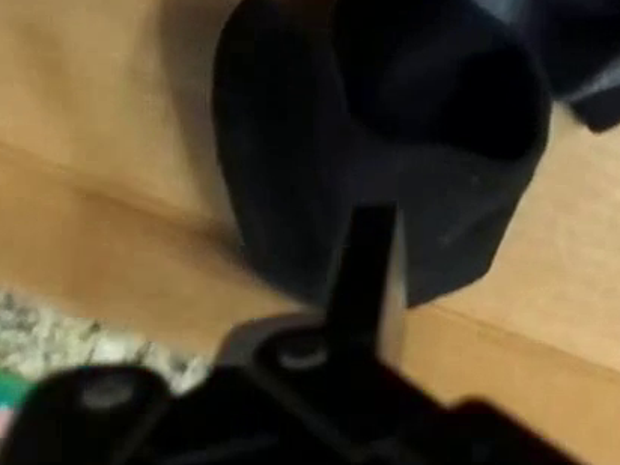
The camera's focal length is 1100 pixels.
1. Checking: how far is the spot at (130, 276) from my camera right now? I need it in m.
I'd say 0.289 metres.
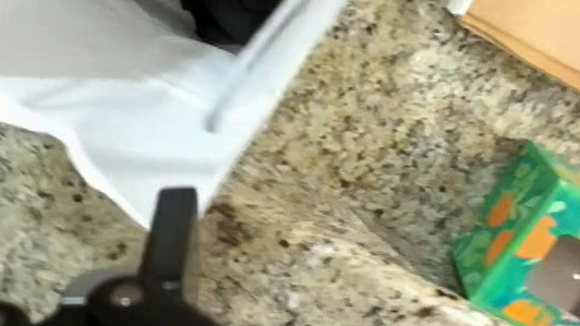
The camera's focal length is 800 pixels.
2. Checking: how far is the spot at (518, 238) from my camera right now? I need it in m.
I'd say 0.614 metres.
